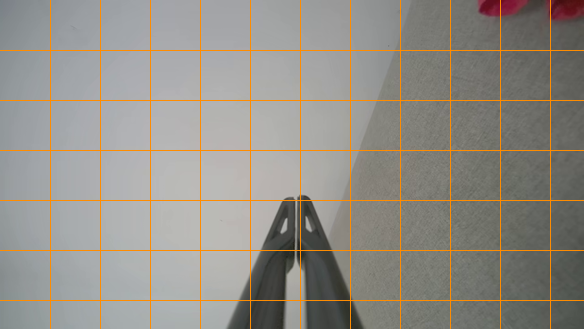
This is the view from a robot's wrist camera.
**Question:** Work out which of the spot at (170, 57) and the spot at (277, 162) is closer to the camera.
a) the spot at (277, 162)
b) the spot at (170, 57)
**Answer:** b

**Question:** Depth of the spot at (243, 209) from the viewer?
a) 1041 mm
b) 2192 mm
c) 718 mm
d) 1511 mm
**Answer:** c

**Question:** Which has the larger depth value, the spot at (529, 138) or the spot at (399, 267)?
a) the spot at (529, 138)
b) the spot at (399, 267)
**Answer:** b

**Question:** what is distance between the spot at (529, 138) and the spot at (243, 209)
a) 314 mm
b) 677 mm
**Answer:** b

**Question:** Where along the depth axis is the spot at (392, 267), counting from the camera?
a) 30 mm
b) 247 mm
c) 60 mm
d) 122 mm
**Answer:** b

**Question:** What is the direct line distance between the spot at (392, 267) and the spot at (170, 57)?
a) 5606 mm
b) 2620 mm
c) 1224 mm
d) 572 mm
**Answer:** d

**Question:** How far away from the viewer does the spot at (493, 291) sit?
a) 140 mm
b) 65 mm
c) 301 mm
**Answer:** a

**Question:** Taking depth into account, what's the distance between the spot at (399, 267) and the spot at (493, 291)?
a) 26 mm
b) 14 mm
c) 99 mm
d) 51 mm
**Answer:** c

